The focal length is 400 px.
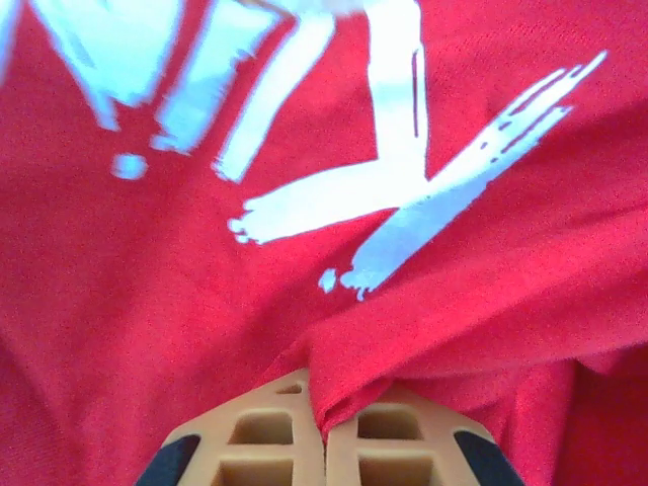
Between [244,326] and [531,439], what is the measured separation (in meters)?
0.078

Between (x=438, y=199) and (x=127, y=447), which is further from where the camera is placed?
(x=127, y=447)

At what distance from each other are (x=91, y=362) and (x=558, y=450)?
122 mm

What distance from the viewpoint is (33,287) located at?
94mm

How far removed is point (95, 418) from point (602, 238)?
0.123m

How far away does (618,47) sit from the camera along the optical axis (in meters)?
0.073

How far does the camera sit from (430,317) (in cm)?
7.2

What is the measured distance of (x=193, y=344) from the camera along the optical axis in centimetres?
9.5

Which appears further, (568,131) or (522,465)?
(522,465)

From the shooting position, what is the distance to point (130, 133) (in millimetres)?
86

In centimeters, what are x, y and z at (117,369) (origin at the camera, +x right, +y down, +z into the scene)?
(-5.1, 3.2, 9.9)

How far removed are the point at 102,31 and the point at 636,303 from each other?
0.370 ft

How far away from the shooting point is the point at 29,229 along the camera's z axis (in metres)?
0.090

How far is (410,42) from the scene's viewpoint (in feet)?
0.247

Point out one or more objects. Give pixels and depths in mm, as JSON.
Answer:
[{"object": "white lettering", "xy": [395, 172], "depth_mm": 82}, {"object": "t-shirt", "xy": [153, 305], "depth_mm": 95}]

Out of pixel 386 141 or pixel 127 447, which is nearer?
pixel 386 141

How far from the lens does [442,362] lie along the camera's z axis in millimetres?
76

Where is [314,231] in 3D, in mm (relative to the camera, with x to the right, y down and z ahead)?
(-1, -2, 86)
